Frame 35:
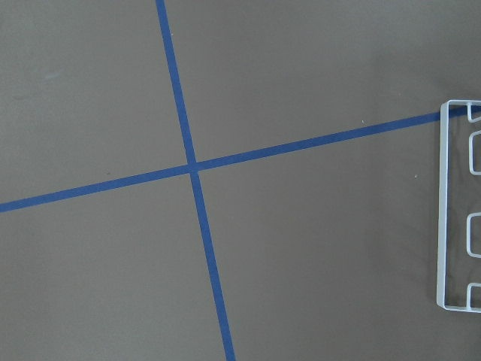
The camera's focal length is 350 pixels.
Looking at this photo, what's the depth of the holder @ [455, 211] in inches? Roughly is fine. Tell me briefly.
About 15 inches from the camera.
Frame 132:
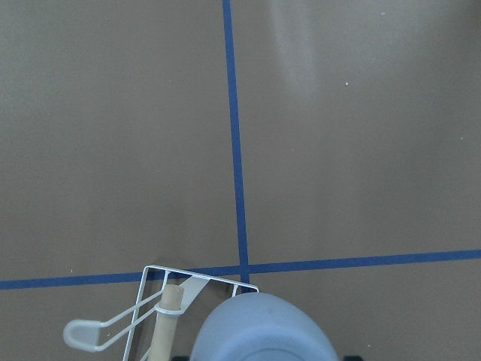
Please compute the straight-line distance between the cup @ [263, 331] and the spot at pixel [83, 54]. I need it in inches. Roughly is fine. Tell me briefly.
Looks like 16 inches.
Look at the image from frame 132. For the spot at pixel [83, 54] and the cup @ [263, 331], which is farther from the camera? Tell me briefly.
the spot at pixel [83, 54]
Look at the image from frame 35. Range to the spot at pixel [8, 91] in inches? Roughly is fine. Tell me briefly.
It's roughly 16 inches from the lens.
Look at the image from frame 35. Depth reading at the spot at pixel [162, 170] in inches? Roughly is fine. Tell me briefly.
I'd say 16 inches.
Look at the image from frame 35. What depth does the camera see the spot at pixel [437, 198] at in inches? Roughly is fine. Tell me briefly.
It's about 15 inches away.
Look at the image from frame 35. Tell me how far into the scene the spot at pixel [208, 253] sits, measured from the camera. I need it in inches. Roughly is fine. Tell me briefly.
Roughly 16 inches.
